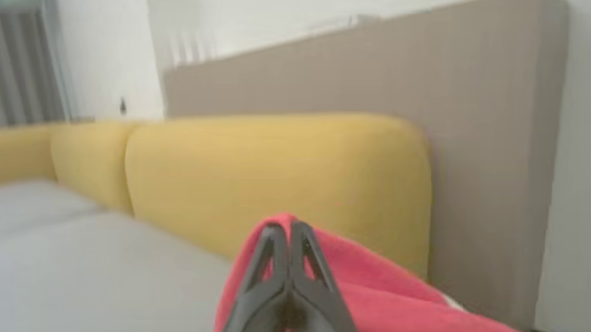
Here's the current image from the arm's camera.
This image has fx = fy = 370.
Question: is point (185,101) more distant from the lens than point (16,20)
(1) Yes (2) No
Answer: 2

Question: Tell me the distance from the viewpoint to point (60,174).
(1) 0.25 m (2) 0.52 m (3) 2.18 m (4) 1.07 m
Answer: 3

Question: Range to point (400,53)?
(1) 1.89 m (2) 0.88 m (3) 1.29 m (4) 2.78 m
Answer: 2

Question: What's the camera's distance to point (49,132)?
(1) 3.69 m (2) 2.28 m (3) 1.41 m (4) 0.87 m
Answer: 2

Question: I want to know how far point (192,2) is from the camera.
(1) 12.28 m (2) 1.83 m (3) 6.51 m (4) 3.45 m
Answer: 2

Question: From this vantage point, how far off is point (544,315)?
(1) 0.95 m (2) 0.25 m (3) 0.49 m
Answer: 1

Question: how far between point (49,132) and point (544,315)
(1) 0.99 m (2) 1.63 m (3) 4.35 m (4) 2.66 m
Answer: 4

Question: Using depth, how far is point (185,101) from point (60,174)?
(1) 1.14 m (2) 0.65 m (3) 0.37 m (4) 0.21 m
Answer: 1

